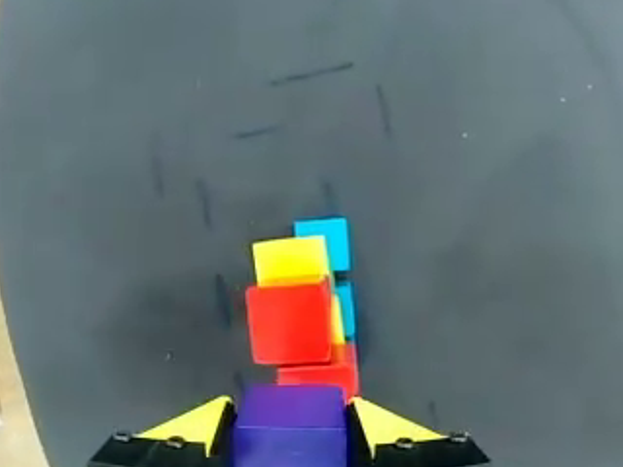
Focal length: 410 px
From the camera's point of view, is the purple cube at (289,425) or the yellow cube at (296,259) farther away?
The yellow cube

